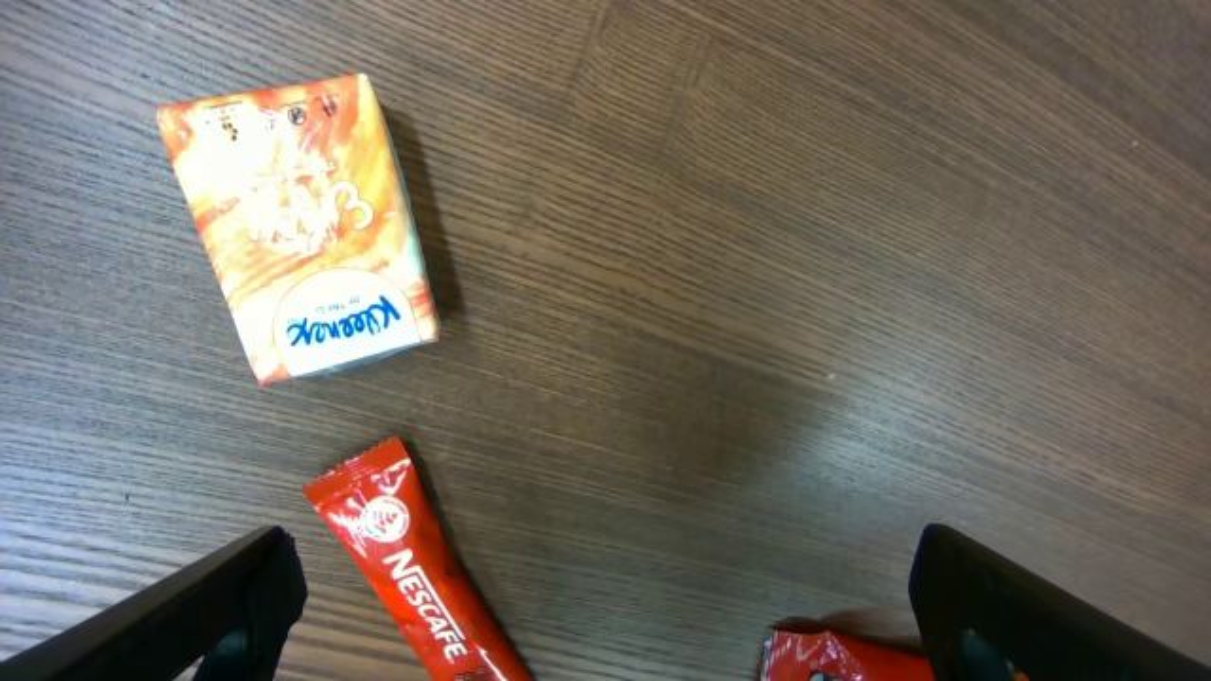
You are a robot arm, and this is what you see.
Before I do anything, I need to know how wide the orange Kleenex pack is. Answer in centimetres. Approximately 5.2 centimetres
How much distance separates the camera from the orange Kleenex pack, in centimetres? Approximately 15.6 centimetres
How long is the orange Kleenex pack physically, in centimetres? Approximately 7.2 centimetres
